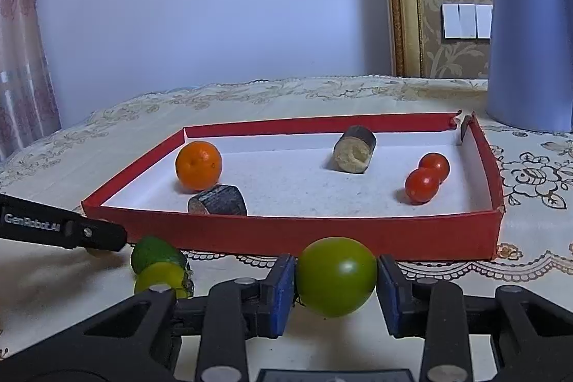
Poking the cherry tomato near x=423, y=181 so it drifts away from the green fruit near x=334, y=270: right or left side, as the camera sees it? Return JSON. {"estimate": "left"}
With a close-up lens at one fixed working distance, which of the blue kettle or the cherry tomato near x=423, y=181 would take less scanning to image completely? Return JSON. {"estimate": "the cherry tomato"}
If you resized a life-size image of the cherry tomato near x=423, y=181 to match the actual dimensions of the blue kettle, would you be enlarging it? Return JSON. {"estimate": "yes"}
Poking the blue kettle so it drifts toward the green fruit near x=334, y=270: right or left side, as the camera sees it? Return JSON. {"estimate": "right"}
Sliding the camera sideways to get the blue kettle out of the shot quickest, which way should it move, left or right? Return JSON. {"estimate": "left"}
A robot reported the green fruit near x=334, y=270 as the more distant object compared with the cherry tomato near x=423, y=181. Was that report accurate? Return JSON. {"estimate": "no"}
